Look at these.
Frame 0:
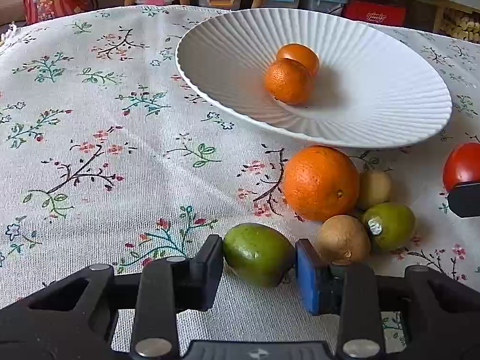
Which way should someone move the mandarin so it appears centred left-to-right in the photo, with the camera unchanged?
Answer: left
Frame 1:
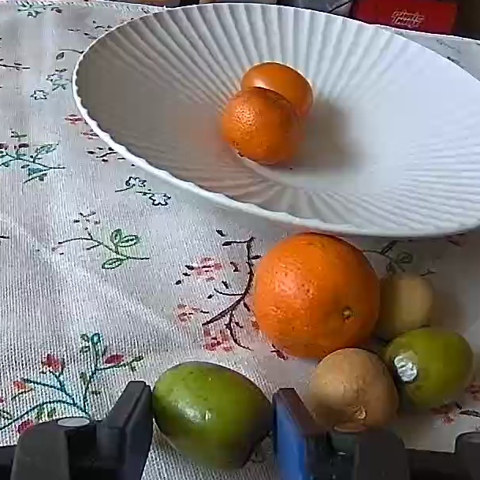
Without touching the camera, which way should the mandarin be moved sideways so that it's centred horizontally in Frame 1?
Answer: left
